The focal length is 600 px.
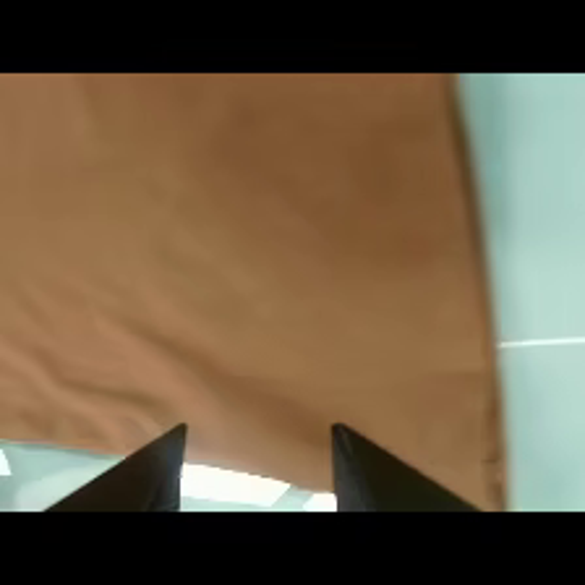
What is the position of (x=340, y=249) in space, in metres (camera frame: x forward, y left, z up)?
(0.225, -0.033, 0.028)

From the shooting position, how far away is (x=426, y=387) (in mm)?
226

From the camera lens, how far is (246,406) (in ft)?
0.924

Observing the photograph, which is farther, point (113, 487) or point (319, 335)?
point (319, 335)

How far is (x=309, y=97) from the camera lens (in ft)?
0.693

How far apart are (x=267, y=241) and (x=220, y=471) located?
130 mm

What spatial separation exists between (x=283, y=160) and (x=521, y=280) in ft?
0.309

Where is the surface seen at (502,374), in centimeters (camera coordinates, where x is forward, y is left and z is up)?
(20.8, -8.6, -1.7)

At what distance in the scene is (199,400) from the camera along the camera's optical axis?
294mm

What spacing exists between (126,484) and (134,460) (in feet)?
0.053

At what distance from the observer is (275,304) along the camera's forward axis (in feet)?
0.824

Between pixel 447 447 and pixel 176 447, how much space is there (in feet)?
0.370

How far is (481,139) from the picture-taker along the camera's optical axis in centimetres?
18.6

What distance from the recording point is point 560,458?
0.208m

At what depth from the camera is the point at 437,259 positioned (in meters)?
0.206

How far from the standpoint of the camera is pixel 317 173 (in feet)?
0.720

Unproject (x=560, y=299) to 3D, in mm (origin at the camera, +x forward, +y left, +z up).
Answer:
(188, -96, 8)

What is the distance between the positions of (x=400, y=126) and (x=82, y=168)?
136 millimetres

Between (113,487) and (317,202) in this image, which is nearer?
(113,487)

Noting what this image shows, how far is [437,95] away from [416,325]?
0.258 feet
